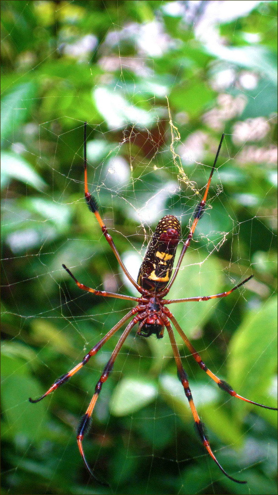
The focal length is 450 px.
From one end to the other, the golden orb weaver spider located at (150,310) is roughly 113 millimeters.
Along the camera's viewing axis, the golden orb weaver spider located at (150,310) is 145 millimeters out.
